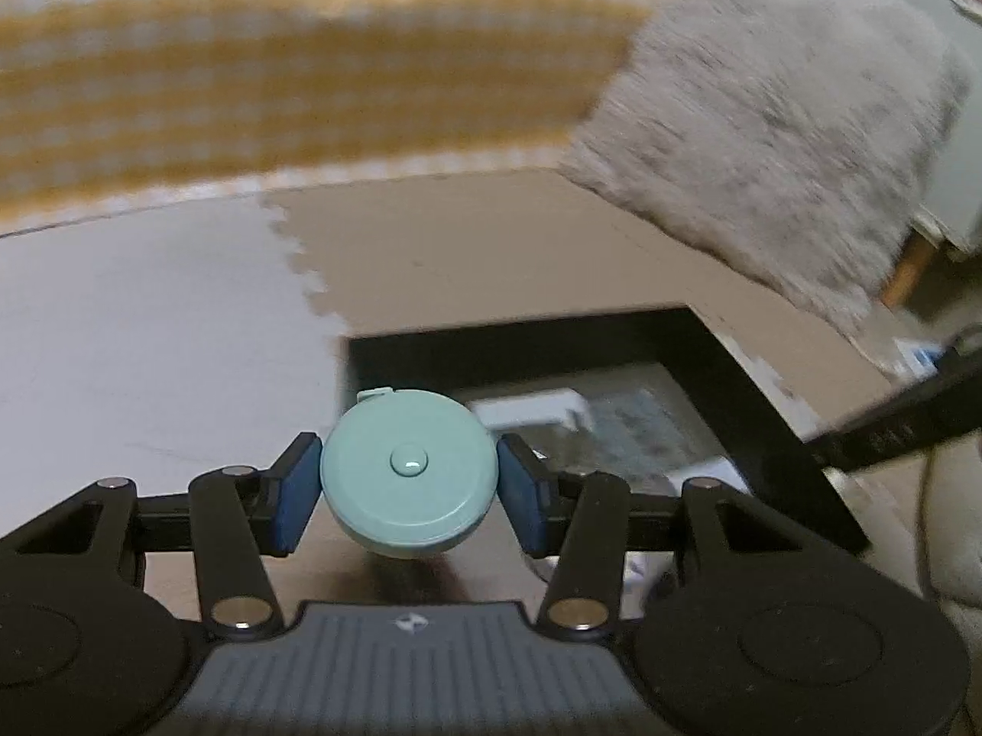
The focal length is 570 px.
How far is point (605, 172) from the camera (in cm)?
55.2
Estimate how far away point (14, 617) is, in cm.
4.9
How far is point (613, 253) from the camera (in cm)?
47.7
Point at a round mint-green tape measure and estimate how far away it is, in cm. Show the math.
Position in the image: (409, 461)
Edge pixels: (320, 467), (496, 480)
Apparent span = sqrt((496 - 320)^2 + (480 - 467)^2) = 176 px
Physical span: about 4.3 cm
Distance = focal length * physical span / apparent span = 570 * 4.3 / 176 = 13.9 cm
